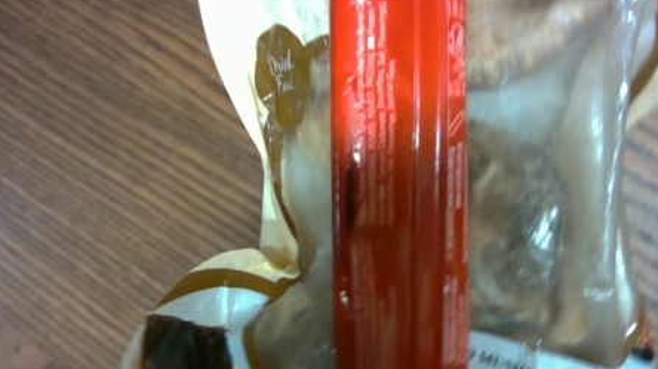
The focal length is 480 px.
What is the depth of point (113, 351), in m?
0.151
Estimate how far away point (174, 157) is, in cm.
14.9
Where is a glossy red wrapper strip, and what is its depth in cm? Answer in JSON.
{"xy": [399, 33], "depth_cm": 8.5}
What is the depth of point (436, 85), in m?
0.086
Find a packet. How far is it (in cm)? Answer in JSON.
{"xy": [553, 55], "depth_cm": 9.8}
